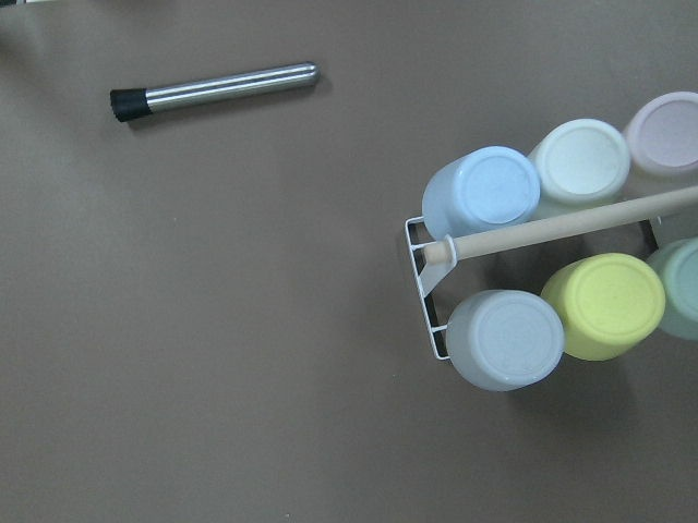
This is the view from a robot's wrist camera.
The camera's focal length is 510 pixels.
The spot at x=685, y=80 lies at a distance from the metal rod at x=212, y=88 of about 47.4 centimetres.
The spot at x=671, y=444 sits 43.7 centimetres from the camera.
The depth of the metal rod at x=212, y=88 is 50.6 centimetres.
The distance between the lens and the spot at x=589, y=501 is 43.1 centimetres.
The spot at x=69, y=77 has a depth from the camera of 53.5 centimetres.
The depth at the spot at x=416, y=231 is 48.5 centimetres.
Relative to the camera, the spot at x=207, y=223 sits at a depth of 49.7 centimetres.
